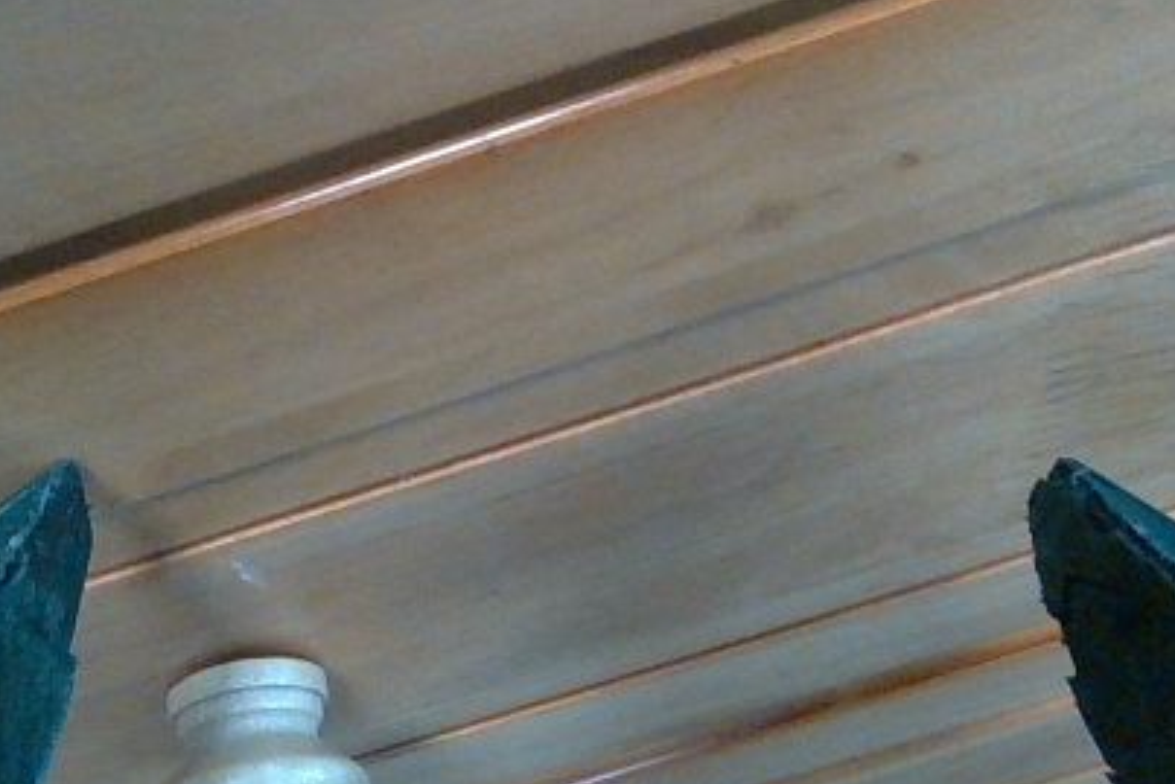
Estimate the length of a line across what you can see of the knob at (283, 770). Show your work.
True size ≈ 2.1 cm
Opposite edges: (173, 770), (362, 770)
Size in the image = 362 - 173 = 189 px
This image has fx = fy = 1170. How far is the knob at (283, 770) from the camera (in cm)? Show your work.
Depth = focal length * true size / size in the image = 1170 * 2.1 / 189 = 13.0 cm
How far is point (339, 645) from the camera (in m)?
0.137
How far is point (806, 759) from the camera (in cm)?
21.7
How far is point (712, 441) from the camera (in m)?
0.120
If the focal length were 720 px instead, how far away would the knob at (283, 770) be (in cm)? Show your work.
Depth = focal length * true size / size in the image = 720 * 2.1 / 189 = 8.0 cm
